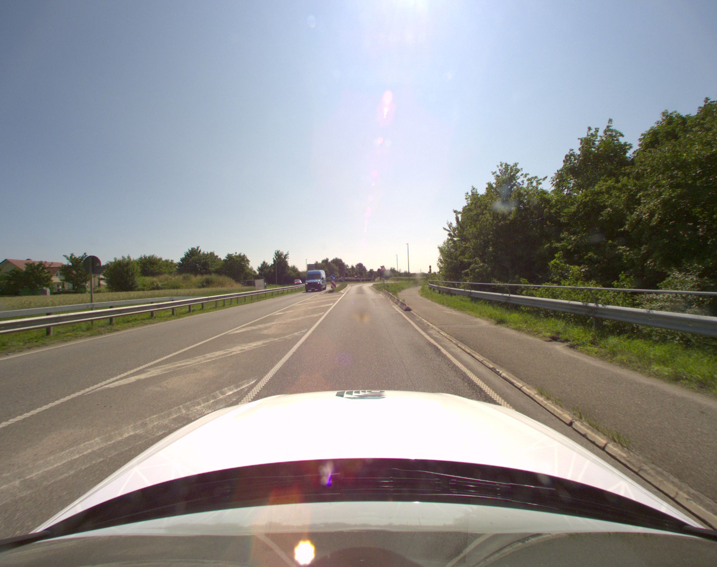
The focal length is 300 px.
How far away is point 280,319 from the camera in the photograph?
1117cm

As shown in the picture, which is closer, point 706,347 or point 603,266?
point 706,347

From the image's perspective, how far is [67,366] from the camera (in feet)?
18.1

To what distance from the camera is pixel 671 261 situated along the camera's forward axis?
265 inches

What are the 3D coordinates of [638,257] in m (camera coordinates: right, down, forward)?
(7.08, -0.64, 7.62)

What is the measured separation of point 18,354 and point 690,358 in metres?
12.7

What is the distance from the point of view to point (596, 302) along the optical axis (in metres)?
7.05

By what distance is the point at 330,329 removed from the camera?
29.0 feet

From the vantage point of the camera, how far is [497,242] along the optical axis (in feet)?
57.0

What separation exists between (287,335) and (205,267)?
70.5 metres

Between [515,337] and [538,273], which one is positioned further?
[538,273]

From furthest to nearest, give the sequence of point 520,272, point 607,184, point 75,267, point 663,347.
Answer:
point 75,267 → point 520,272 → point 607,184 → point 663,347

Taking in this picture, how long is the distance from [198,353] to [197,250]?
247ft

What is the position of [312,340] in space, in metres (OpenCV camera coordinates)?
(-1.13, 1.37, 7.32)

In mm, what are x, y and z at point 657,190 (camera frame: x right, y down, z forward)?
(6788, -2093, 6816)

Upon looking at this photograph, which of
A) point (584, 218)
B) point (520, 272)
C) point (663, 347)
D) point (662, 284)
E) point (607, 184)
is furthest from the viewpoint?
point (520, 272)

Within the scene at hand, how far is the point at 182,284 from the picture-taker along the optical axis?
58.5m

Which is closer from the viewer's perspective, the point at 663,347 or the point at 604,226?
the point at 663,347

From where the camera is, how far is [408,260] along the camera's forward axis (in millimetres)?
63128

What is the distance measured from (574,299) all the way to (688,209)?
379 centimetres

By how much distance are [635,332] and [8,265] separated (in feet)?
357

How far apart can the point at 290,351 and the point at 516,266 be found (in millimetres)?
12315

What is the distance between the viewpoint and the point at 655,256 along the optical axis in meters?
6.85
